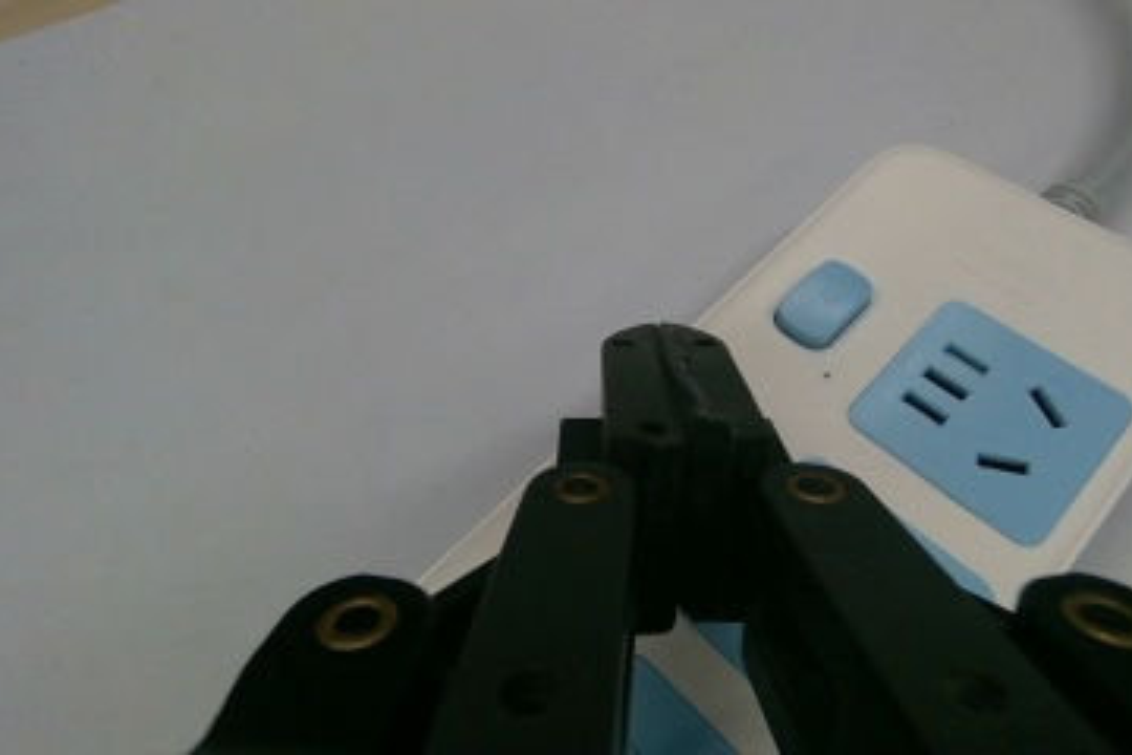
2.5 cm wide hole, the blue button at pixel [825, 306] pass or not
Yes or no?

Yes.

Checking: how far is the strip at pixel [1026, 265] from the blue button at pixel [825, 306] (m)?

It's about 0.039 m.

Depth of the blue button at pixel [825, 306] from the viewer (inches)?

I'd estimate 4.8 in.

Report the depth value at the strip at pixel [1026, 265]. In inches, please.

Maybe 4.9 in.

